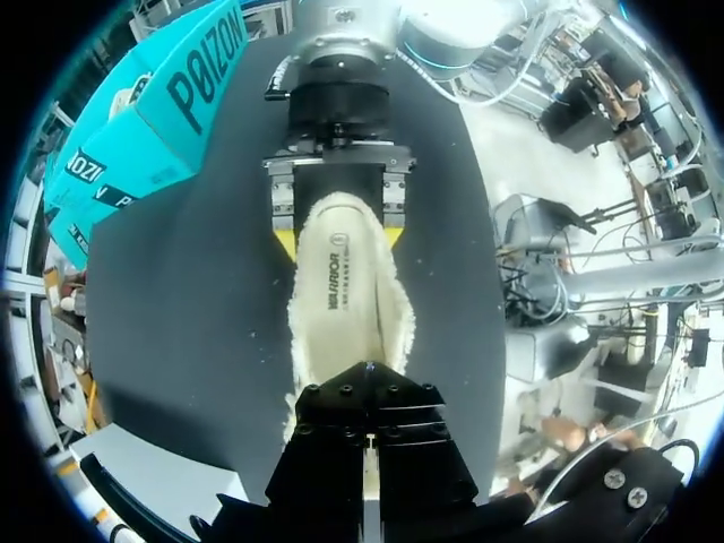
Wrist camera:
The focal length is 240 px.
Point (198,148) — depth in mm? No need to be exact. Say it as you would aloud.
two hundred nineteen millimetres

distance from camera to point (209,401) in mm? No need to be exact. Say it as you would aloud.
two hundred eight millimetres

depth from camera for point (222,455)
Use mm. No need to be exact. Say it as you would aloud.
one hundred ninety-eight millimetres

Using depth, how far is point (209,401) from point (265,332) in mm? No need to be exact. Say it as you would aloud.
one hundred twenty-one millimetres

